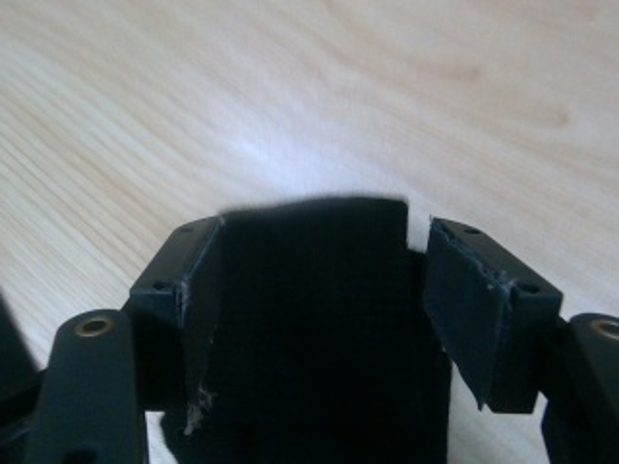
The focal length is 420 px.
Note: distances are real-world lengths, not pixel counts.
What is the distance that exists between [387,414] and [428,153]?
0.106m

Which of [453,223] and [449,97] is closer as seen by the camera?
[453,223]

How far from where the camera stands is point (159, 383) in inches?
2.85

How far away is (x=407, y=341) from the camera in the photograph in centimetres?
14.1

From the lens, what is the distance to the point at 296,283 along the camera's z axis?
15.6cm

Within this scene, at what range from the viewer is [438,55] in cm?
20.2

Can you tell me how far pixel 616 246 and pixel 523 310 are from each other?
122mm

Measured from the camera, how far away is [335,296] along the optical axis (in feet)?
0.499

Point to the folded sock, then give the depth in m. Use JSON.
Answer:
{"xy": [306, 310], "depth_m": 0.151}

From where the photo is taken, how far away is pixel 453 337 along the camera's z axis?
9.1cm

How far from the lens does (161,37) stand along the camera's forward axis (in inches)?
8.40

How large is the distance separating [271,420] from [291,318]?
0.113 feet

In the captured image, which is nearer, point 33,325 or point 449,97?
point 33,325

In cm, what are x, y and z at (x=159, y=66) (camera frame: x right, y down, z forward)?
(-7.5, -8.3, 20.6)

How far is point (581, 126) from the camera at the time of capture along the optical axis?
18.4 centimetres

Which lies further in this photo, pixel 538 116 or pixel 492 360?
pixel 538 116

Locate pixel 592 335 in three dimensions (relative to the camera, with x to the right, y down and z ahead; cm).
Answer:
(4.4, 1.6, 6.7)

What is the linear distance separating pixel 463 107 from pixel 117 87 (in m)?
0.164
